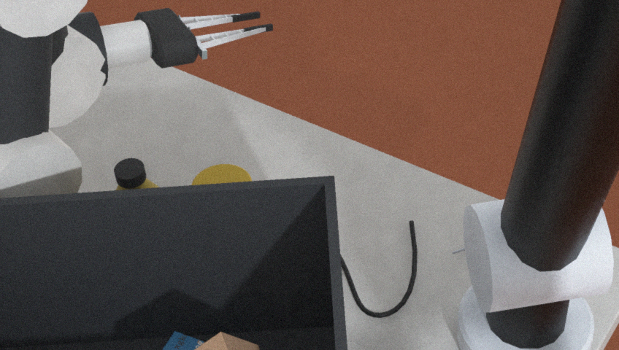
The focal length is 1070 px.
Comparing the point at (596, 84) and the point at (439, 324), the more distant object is the point at (439, 324).
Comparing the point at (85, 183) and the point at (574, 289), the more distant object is the point at (85, 183).
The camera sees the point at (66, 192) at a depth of 1.081 m.
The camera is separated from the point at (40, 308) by 1.093 m.
